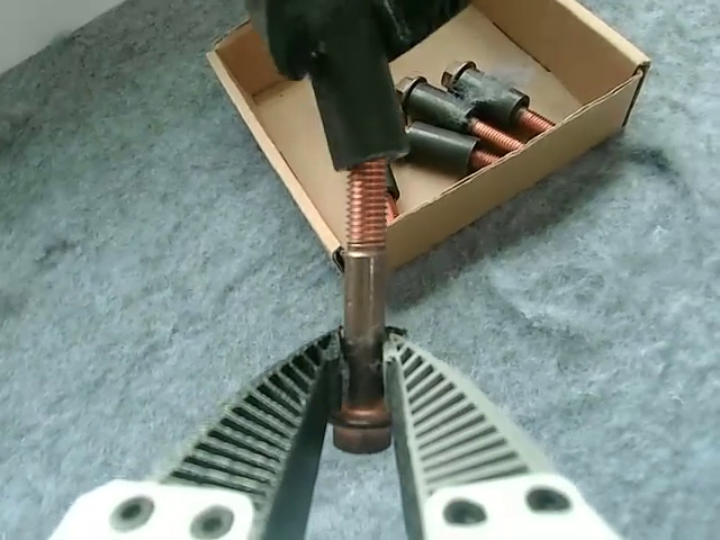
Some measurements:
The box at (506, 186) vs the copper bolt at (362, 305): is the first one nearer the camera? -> No.
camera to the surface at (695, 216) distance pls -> 22.1 centimeters.
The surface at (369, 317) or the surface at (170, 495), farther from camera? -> The surface at (369, 317).
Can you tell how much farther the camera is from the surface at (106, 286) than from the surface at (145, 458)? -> 5.6 centimeters.
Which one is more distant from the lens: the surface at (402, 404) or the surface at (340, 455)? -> The surface at (340, 455).
